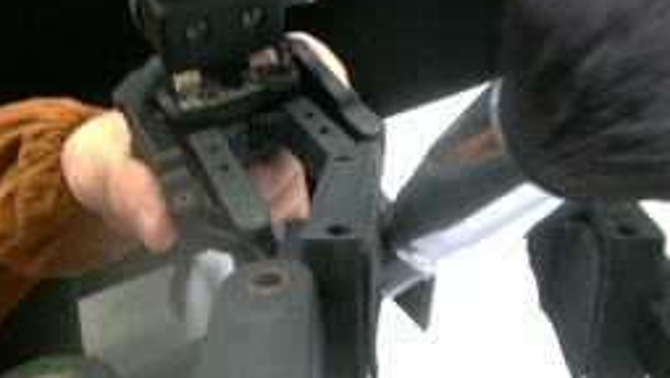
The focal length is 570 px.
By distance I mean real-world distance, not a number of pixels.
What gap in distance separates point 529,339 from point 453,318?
0.131 ft

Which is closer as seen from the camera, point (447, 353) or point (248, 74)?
point (248, 74)

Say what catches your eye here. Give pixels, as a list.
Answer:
- ferrule (447, 200)

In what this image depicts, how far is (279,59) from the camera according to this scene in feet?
0.703

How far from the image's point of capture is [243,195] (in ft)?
0.565

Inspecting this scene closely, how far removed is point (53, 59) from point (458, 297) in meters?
0.797

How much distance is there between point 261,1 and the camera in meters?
0.196

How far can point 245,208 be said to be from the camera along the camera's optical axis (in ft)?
0.553

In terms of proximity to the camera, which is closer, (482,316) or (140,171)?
(140,171)

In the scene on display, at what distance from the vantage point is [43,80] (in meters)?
0.891

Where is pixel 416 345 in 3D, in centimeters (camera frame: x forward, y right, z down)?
(26.8, 3.9, 7.3)

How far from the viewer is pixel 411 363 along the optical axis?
0.260m

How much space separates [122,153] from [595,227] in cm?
19.3

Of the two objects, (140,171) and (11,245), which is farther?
(11,245)

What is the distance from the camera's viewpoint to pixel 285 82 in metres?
0.207

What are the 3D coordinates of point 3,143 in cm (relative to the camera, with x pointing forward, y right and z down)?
(29.3, -15.7, -2.3)

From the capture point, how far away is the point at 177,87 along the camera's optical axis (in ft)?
0.664
